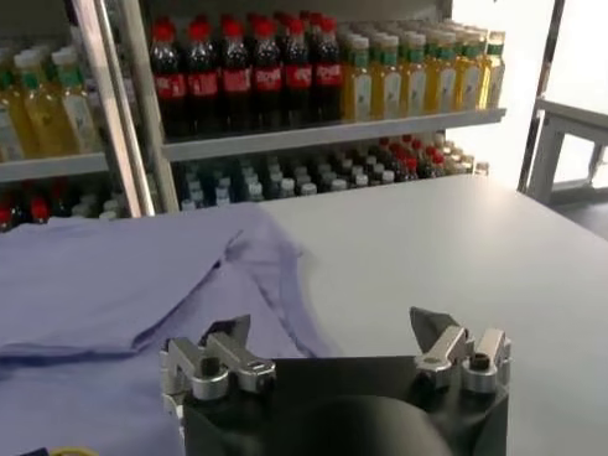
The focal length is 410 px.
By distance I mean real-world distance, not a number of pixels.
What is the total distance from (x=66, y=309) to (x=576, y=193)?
2.420 m

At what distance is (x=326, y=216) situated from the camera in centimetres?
43.1

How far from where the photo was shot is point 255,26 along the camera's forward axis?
36.08 inches

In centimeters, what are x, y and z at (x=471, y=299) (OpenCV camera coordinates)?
(12.6, 5.4, 30.3)

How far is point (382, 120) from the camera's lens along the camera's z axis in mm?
1006

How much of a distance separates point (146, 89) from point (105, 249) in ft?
1.943

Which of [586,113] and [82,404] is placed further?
[586,113]

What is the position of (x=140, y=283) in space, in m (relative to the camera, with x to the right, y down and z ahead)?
(-0.133, 0.045, 0.340)

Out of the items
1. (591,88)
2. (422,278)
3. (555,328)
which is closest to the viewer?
(555,328)

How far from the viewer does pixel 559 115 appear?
87.4cm

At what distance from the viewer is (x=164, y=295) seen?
12.75 inches

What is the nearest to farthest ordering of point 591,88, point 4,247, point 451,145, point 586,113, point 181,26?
point 4,247 → point 586,113 → point 181,26 → point 451,145 → point 591,88

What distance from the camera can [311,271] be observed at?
1.132ft

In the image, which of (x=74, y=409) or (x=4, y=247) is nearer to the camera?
(x=74, y=409)

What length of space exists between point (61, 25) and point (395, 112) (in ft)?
2.930

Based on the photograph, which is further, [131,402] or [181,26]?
[181,26]

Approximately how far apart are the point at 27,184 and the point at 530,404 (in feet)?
3.874

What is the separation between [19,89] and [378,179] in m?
0.835

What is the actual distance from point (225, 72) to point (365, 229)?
0.648m

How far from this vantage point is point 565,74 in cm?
174.9

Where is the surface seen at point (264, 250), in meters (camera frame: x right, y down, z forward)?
(-0.036, 0.021, 0.376)

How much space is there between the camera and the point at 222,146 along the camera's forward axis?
3.103ft

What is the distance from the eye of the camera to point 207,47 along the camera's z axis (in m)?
0.890
